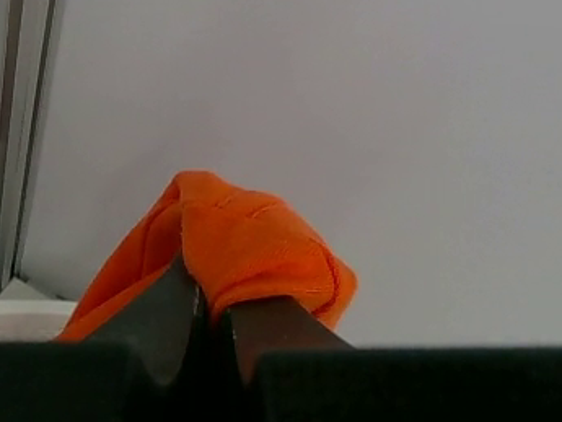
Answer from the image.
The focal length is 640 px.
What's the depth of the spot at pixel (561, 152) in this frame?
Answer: Approx. 329 mm
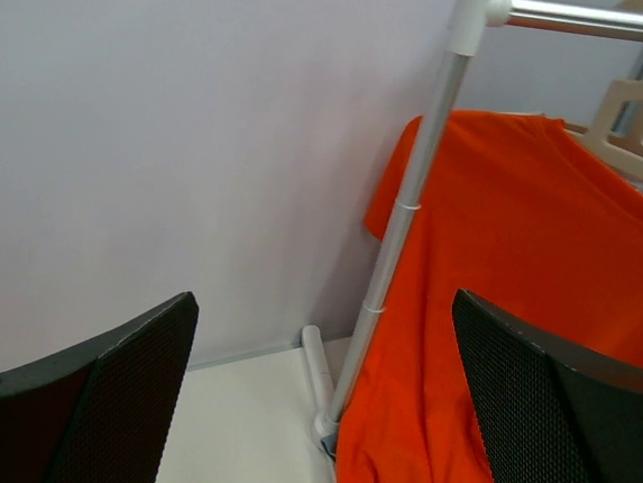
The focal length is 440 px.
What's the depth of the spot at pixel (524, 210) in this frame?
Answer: Approx. 450 mm
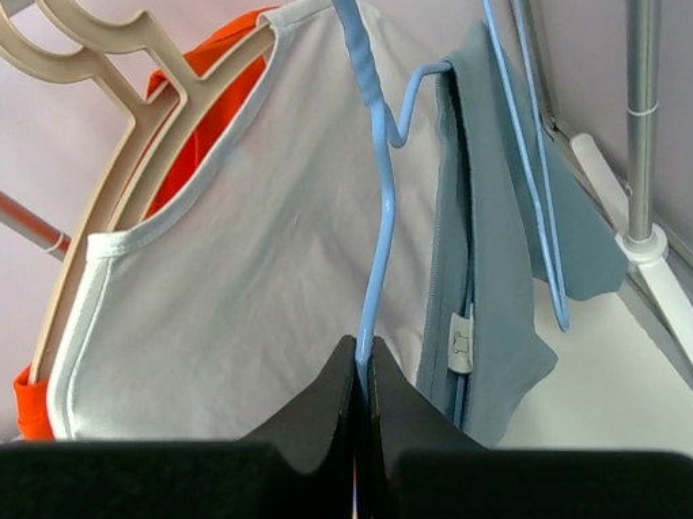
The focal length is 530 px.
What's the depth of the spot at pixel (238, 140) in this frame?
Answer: Approx. 380 mm
